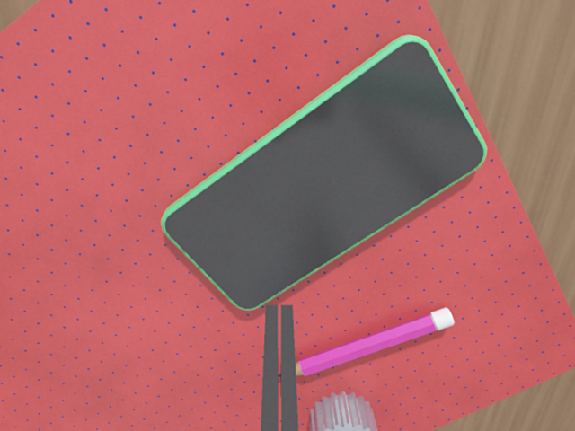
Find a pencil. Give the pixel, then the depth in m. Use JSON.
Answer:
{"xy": [375, 342], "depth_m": 0.256}

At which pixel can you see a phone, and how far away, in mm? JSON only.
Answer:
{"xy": [329, 176], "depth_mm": 214}

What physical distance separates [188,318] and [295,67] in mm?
145

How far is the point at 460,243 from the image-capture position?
0.241m

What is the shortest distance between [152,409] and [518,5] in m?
0.287

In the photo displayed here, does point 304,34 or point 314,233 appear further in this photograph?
point 314,233

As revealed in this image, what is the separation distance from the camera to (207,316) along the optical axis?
25.6 centimetres

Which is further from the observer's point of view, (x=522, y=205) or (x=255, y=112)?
(x=522, y=205)

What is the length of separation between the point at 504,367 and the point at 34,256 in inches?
10.65

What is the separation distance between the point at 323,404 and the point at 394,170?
0.151 meters

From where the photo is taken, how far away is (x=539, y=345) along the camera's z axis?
0.890ft

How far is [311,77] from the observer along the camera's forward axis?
203 mm

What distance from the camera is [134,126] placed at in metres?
0.210

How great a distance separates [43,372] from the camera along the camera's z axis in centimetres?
27.0

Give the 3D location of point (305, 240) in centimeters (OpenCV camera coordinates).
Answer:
(0.9, 1.2, 22.8)

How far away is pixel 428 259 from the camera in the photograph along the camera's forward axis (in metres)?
0.245

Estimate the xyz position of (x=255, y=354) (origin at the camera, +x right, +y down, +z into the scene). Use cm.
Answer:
(-1.8, 8.0, 26.9)

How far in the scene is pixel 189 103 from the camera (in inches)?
8.14

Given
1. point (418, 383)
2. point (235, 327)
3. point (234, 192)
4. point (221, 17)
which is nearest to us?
point (221, 17)
